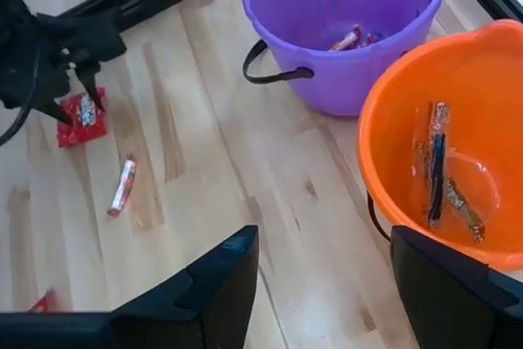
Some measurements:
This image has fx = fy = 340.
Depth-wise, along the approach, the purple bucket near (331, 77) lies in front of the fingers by 21 centimetres.
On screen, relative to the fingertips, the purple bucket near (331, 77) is higher.
